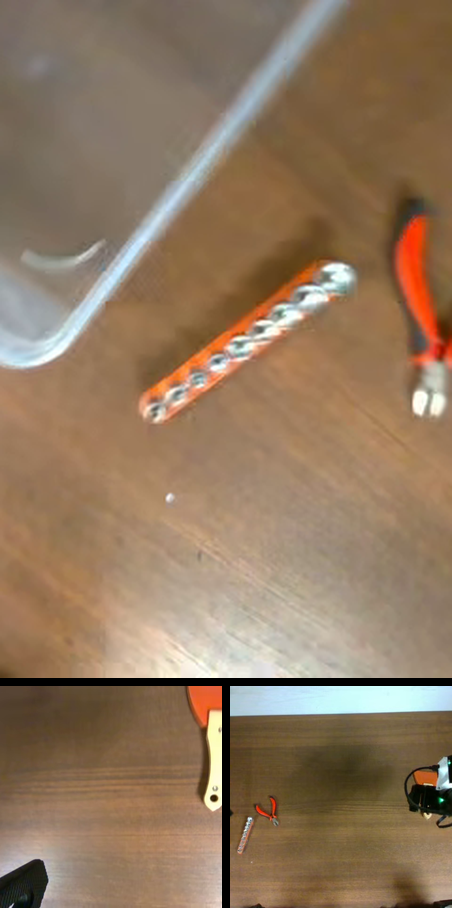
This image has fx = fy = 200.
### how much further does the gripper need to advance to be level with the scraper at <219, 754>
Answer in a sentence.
Along where the gripper points, the separation between its tips and the scraper at <219, 754> is 188 millimeters.

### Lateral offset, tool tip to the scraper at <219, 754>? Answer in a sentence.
Compared with the fingertips, the scraper at <219, 754> sits off to the side by 102 millimeters to the right.

